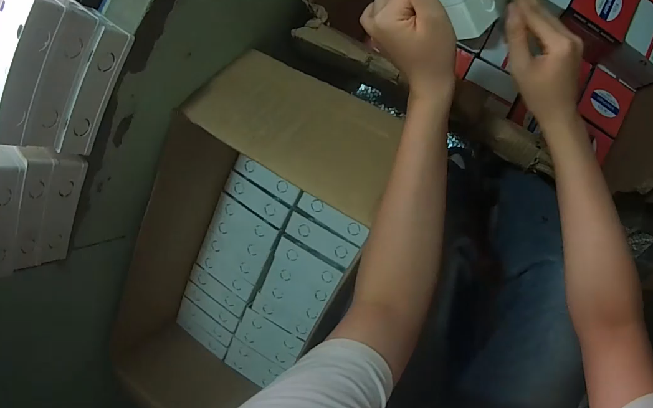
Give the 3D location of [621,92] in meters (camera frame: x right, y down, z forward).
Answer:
(0.643, -0.223, 0.629)

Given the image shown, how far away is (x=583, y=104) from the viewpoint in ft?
2.203

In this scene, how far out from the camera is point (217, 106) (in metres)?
0.453

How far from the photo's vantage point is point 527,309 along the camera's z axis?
0.406 m

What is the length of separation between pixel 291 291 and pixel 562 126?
19.95 inches

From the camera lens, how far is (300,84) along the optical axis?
457mm

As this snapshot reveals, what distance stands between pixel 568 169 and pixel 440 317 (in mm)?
217

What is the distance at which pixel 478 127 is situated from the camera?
503mm

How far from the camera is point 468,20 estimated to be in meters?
0.271

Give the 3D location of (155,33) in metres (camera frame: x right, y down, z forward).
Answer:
(-0.184, -0.168, 0.342)

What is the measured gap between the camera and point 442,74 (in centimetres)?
30.5

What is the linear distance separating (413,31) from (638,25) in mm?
560

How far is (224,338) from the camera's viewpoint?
2.374ft

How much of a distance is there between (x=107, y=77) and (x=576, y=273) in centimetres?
49.0

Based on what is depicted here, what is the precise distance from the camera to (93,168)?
37.0 centimetres

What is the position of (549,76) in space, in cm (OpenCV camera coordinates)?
(19.0, -10.5, 27.4)
